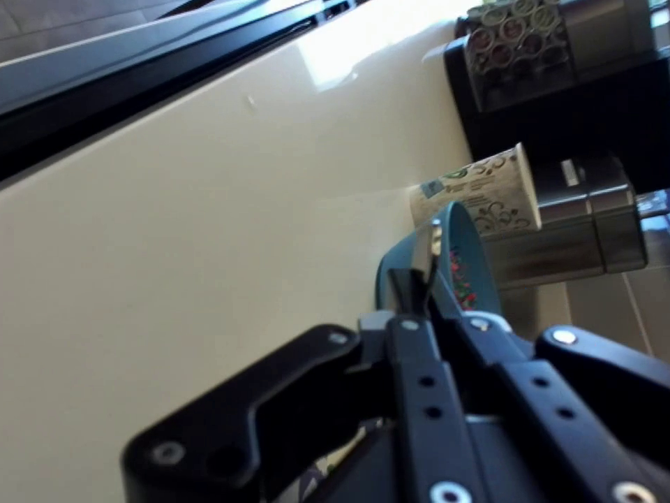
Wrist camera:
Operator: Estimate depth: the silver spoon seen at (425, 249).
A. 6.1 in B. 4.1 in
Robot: A
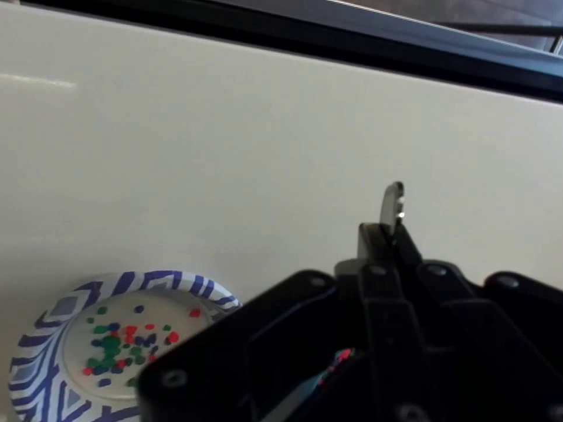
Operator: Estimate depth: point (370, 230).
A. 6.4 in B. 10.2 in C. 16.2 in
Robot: A
